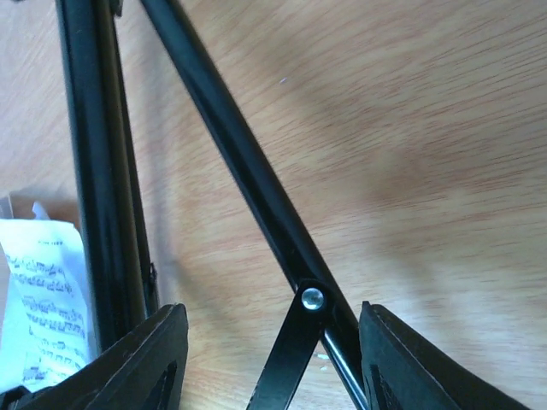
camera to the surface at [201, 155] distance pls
7.0 inches.

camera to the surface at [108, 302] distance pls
4.6 inches.

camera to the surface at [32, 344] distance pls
13.5 inches.

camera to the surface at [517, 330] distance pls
4.2 inches.

